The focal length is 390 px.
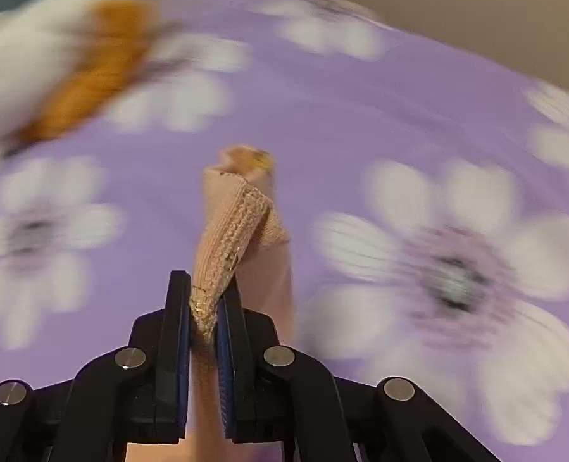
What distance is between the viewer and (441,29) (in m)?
0.852

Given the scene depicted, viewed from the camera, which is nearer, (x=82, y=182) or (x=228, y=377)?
(x=228, y=377)

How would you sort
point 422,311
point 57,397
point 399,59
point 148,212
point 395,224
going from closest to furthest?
point 57,397
point 422,311
point 395,224
point 148,212
point 399,59

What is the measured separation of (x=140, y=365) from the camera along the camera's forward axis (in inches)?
2.98

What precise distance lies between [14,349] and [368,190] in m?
0.401

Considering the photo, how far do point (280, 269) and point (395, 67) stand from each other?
0.439m

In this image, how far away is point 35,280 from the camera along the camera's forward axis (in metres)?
0.376

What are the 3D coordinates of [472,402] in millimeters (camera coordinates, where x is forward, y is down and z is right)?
(224, 116, 131)

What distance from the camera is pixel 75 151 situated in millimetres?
475

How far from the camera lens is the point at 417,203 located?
346 mm

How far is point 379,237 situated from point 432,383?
137 millimetres

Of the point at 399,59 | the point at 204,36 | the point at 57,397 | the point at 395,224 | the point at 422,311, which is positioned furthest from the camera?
the point at 204,36

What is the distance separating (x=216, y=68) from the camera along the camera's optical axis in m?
0.522

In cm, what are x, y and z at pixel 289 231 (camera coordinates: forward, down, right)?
(36.5, 0.1, 0.5)

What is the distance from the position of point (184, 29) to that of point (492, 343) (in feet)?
2.053

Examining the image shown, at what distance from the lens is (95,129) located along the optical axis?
49.0 cm

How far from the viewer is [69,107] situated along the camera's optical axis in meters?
0.483

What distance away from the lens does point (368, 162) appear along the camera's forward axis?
39.7 centimetres

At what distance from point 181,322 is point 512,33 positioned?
93.6 cm

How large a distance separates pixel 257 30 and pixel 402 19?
59.1 centimetres

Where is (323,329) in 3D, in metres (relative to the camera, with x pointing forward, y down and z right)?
(0.294, 0.075, 0.031)

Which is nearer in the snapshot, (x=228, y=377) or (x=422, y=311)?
(x=228, y=377)

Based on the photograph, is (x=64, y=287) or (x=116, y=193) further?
(x=116, y=193)
